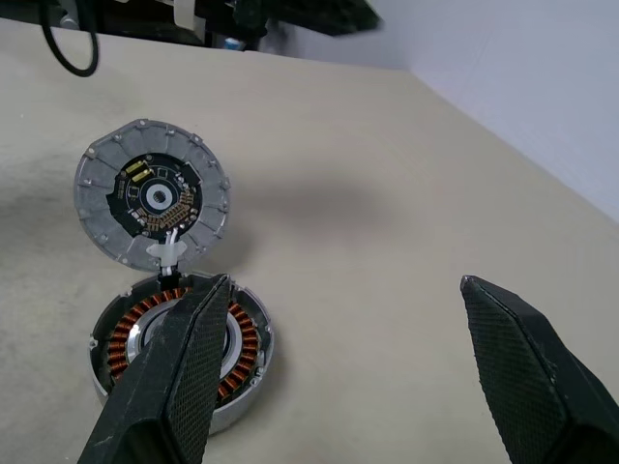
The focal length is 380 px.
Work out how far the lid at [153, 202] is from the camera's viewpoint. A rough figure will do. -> About 22 centimeters.
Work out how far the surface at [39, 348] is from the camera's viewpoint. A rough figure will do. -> About 20 centimeters.
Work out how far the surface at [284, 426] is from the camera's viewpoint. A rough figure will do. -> About 19 centimeters.
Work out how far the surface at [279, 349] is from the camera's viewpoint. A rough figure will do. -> About 23 centimeters.
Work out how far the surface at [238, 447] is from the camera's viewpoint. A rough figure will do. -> About 18 centimeters.
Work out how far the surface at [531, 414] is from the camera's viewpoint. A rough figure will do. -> About 7 centimeters.
